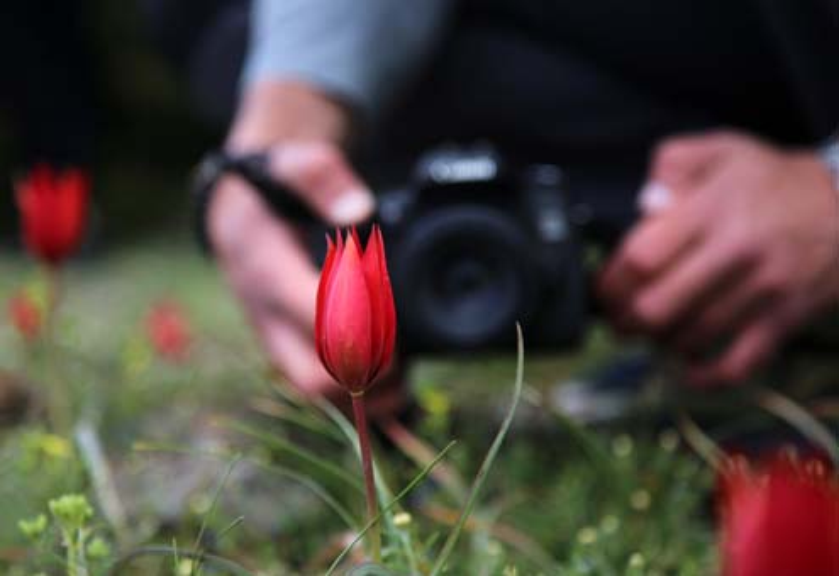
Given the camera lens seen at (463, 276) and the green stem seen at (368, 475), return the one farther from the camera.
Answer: camera lens
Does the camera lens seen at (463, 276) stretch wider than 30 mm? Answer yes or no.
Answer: yes
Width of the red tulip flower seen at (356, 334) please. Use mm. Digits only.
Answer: 25
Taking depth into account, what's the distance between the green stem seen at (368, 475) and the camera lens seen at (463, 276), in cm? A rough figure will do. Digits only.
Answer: 32
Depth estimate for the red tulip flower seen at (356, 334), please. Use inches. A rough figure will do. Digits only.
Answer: 24
